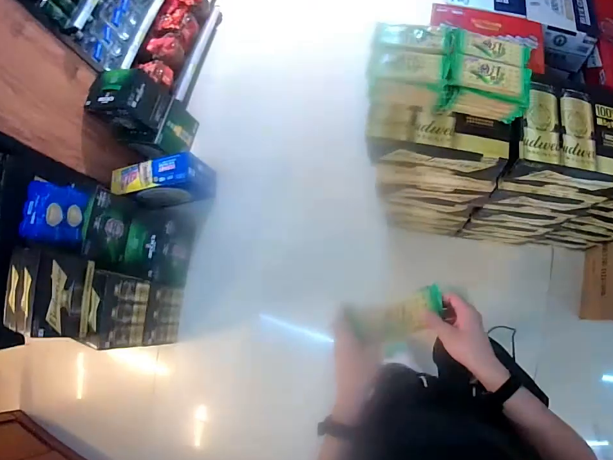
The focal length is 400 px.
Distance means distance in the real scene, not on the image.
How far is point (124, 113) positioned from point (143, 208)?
38.1cm

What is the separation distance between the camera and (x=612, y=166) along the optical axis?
0.588m

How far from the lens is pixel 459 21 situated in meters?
0.770

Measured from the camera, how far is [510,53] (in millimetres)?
565

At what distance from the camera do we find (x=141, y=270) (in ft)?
4.739

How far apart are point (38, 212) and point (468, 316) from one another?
1.182 metres

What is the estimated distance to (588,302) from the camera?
1.217 metres

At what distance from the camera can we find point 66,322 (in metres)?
1.075

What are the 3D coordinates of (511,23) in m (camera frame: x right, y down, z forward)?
(0.481, -0.512, 0.774)

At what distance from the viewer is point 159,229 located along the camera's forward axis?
1.492m

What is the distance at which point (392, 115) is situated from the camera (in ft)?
2.291

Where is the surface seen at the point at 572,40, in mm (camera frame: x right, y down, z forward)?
(649, -490, 746)

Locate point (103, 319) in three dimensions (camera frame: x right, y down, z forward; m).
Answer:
(-0.690, 0.290, 1.181)

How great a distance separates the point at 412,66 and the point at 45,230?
1125 mm

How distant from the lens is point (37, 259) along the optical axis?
39.60 inches
